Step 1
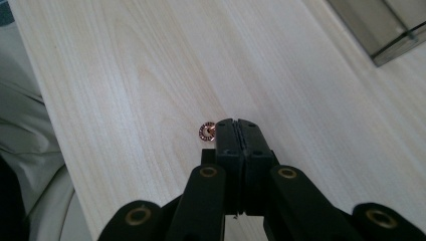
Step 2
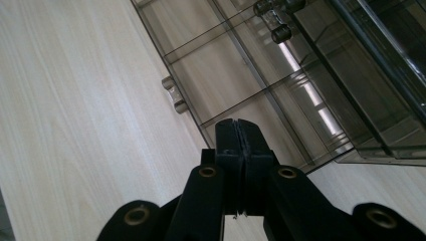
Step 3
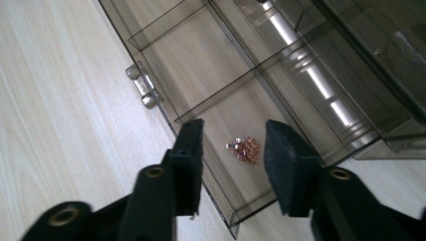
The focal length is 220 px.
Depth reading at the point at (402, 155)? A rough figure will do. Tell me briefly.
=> Approximately 97 mm.
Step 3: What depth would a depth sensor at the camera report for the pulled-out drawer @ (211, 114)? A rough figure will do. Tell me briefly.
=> 160 mm, roughly.
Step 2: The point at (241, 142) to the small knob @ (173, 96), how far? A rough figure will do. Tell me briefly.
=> Somewhere around 117 mm.
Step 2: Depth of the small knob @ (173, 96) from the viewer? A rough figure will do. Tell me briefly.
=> The small knob @ (173, 96) sits about 192 mm away.
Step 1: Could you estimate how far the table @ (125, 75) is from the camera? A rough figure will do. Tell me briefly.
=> 146 mm or so.
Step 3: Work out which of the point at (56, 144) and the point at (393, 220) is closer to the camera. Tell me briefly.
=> That would be the point at (393, 220).
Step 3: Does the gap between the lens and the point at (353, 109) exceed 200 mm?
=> nope
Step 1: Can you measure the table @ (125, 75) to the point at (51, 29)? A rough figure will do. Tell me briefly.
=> Close to 67 mm.
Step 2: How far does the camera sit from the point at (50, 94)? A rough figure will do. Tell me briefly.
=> Roughly 220 mm from the viewpoint.
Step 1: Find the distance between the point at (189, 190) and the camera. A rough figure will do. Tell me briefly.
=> That's 64 mm.
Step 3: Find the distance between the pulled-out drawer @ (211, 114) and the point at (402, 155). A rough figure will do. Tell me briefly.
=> Estimated: 108 mm.
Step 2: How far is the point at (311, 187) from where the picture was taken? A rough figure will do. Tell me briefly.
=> The camera is 64 mm from the point at (311, 187).
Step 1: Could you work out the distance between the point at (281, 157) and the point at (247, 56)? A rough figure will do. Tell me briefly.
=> Roughly 68 mm.
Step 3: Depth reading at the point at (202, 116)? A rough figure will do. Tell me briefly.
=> That's 161 mm.
